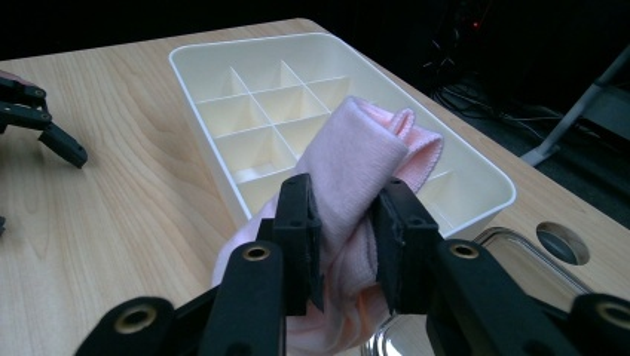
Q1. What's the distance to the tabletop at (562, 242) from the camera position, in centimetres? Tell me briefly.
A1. The distance between the lens and the tabletop at (562, 242) is 33.3 cm.

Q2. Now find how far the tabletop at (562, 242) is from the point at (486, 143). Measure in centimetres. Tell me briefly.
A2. Taking depth into account, the point at (486, 143) and the tabletop at (562, 242) are 14.3 cm apart.

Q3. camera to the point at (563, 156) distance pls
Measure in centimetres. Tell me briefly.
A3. The distance from the camera to the point at (563, 156) is 157.0 cm.

